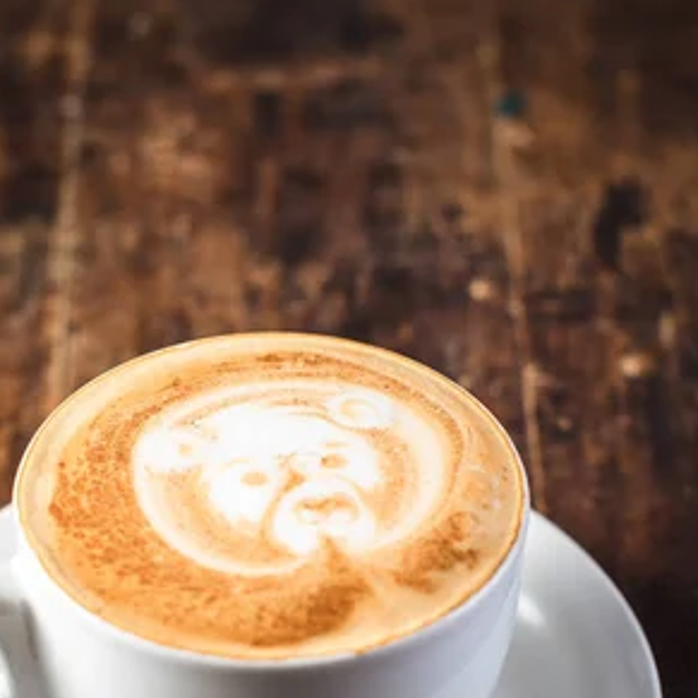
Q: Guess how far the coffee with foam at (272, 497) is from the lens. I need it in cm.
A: I'd estimate 44.2 cm.
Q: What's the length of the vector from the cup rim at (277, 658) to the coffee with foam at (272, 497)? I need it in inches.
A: That's roughly 1.5 in.
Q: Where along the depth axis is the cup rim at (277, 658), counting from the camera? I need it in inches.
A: Estimated at 16.4 in.
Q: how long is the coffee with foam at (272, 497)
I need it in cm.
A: My estimate is 9.3 cm.
